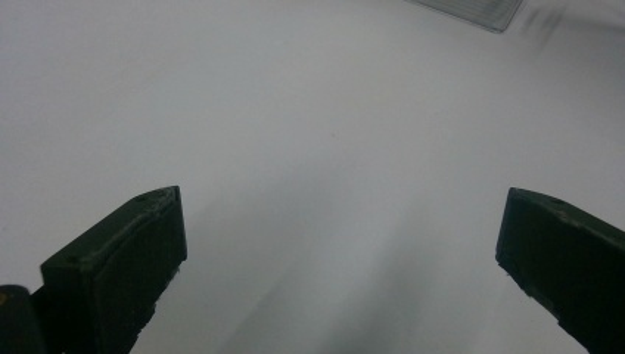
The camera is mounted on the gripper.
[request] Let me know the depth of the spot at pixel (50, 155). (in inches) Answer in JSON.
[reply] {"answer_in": 6.8}
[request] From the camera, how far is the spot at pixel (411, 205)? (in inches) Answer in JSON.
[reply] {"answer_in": 6.7}
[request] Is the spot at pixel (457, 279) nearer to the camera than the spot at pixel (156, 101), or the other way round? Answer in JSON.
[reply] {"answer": "spot at pixel (457, 279)"}
